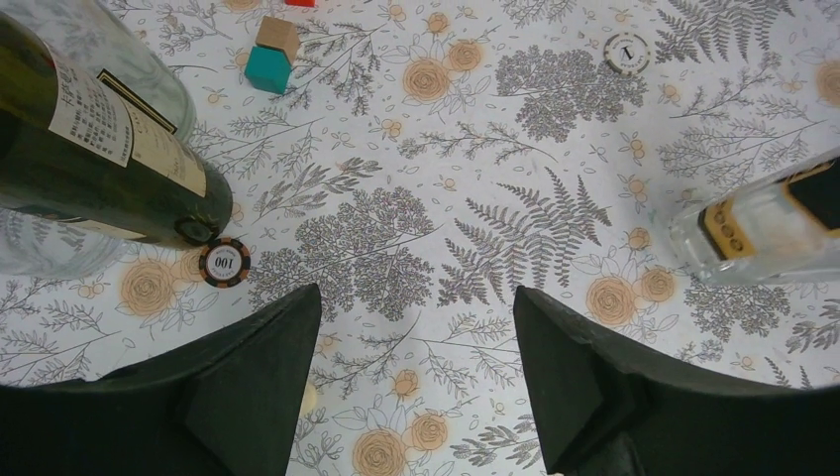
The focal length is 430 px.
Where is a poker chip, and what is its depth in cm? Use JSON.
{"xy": [226, 255], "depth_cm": 33.2}
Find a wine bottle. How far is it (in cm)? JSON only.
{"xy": [100, 173], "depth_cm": 19.7}
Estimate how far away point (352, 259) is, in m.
0.337
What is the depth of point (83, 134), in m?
0.182
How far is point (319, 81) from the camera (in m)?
0.360
